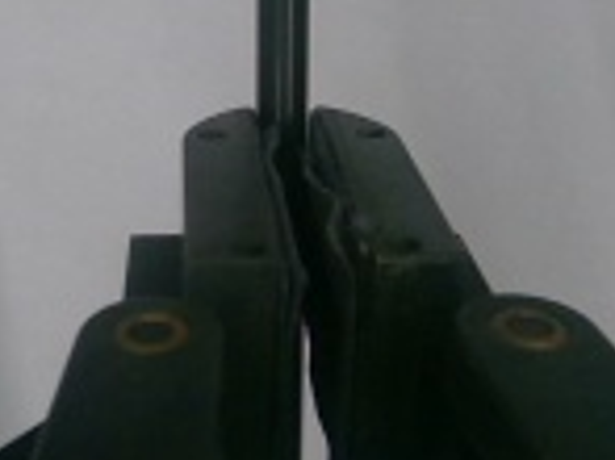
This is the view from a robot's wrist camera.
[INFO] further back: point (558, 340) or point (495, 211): point (495, 211)
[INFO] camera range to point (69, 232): 9.4 inches
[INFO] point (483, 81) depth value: 10.0 inches
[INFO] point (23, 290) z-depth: 9.3 inches
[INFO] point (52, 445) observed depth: 2.3 inches
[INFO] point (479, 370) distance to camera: 2.7 inches
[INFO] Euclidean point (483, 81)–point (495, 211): 1.4 inches
